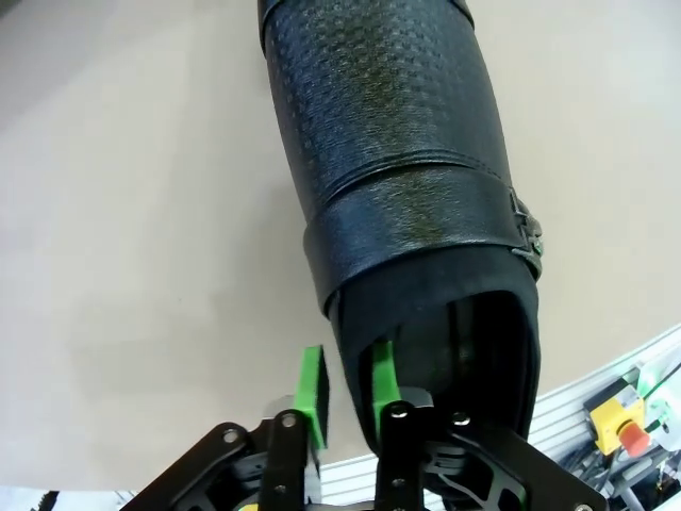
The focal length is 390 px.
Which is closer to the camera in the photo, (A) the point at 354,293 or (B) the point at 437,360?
(A) the point at 354,293

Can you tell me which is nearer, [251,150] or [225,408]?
[251,150]

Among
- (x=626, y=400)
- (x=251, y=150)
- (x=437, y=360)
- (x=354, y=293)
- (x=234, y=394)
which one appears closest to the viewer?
(x=354, y=293)

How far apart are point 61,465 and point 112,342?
184 millimetres

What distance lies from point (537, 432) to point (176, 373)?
0.476 meters

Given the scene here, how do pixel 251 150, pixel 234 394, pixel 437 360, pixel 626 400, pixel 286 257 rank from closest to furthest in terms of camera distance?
pixel 437 360, pixel 251 150, pixel 286 257, pixel 234 394, pixel 626 400

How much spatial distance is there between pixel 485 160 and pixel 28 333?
0.910 feet

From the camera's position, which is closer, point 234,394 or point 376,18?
point 376,18

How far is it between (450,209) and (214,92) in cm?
12.1

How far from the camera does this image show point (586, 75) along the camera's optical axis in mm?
158

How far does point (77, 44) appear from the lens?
13.6 cm

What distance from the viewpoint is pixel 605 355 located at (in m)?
0.232

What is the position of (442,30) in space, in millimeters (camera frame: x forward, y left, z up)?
(107, -32, 75)

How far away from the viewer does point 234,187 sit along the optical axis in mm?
172

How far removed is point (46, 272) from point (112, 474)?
0.185 m

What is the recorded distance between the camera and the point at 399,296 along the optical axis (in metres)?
0.094

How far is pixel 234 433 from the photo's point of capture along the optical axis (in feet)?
0.352

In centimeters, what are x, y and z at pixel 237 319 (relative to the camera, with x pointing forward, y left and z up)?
(19.7, 5.5, -3.1)

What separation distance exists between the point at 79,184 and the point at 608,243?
299 mm

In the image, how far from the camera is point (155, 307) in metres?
0.191

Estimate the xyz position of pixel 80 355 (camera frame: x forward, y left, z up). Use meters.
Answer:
(0.200, 0.166, -0.059)

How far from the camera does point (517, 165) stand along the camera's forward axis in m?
0.176

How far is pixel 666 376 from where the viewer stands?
1.352 ft
